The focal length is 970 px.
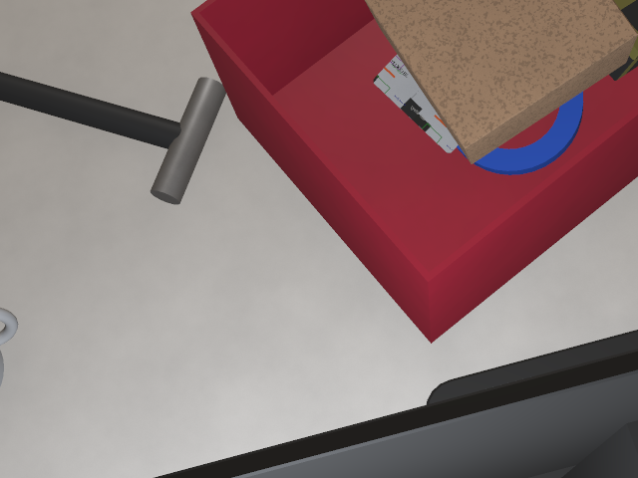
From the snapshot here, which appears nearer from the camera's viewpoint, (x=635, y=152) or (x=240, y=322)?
(x=635, y=152)

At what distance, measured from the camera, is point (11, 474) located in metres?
0.770

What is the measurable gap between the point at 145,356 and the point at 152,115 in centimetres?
20.8

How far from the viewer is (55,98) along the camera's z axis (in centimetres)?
84.9

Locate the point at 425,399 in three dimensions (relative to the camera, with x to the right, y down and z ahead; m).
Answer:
(0.082, 0.124, 0.751)

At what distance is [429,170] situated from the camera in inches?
31.84

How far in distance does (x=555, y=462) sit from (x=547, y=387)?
28.1 cm

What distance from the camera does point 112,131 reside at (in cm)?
84.4

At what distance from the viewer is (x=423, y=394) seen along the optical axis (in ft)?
2.467

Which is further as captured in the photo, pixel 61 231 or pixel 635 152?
pixel 61 231

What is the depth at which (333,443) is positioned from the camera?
330 mm

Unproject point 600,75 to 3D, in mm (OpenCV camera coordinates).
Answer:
(193, -112, 669)

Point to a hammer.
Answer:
(84, 110)

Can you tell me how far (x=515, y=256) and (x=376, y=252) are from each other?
0.106 m

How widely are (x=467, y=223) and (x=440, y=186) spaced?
3.9 centimetres

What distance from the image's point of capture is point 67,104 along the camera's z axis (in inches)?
33.28

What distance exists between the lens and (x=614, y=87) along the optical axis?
813 millimetres
